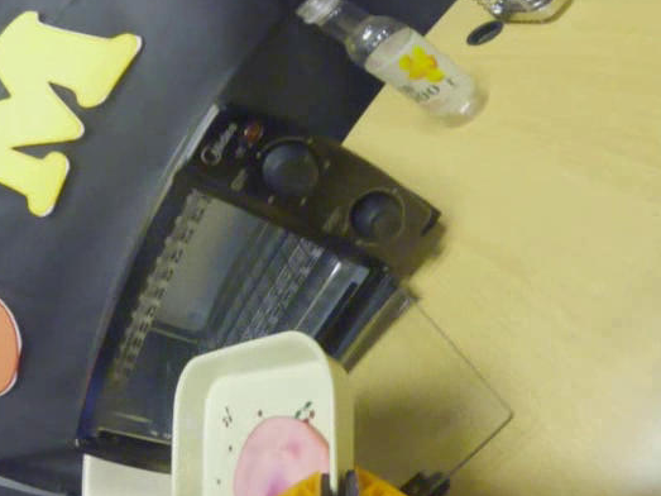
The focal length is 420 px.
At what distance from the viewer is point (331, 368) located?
5.67 inches

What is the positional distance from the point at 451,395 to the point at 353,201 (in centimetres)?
16.1

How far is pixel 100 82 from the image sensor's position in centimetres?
52.3

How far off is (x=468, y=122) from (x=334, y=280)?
21.5cm

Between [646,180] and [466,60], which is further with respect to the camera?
[466,60]

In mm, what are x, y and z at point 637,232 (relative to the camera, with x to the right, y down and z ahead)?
(176, -20, 187)

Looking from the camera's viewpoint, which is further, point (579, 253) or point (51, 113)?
point (51, 113)

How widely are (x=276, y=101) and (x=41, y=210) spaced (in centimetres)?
43.1

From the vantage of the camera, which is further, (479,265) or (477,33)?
(477,33)

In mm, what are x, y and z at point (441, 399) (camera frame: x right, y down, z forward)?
(76, 113, 248)

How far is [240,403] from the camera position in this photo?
194 mm

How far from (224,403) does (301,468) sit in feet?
0.257

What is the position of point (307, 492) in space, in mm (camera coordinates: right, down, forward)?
(-8, 89, 110)

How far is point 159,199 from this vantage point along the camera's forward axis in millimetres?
240

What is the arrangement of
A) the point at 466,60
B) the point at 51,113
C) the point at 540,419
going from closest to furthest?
the point at 540,419
the point at 466,60
the point at 51,113

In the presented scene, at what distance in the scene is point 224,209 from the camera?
264 millimetres

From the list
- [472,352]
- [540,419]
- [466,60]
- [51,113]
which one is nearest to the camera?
[540,419]

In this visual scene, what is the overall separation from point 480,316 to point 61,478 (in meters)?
1.073

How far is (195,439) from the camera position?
0.204 metres

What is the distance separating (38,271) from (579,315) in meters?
0.743

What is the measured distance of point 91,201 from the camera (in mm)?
579

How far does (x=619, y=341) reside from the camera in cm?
17.0

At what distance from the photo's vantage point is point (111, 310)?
26.2 centimetres
